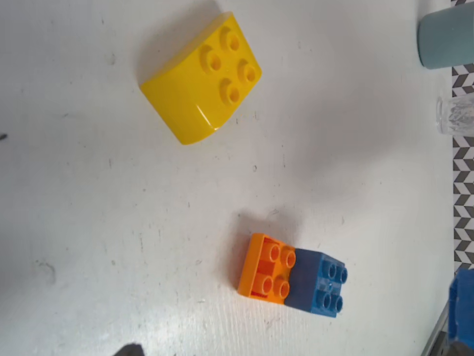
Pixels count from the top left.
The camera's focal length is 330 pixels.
Turning the camera which way, right or left, would succeed in moving the small blue brick at (318, 273) toward the centre of the frame?
[A] left
[B] right
B
If the robot turned its wrist camera as little as possible so that the small blue brick at (318, 273) just slipped out of view, would it turn right or left?
[A] left
[B] right
A
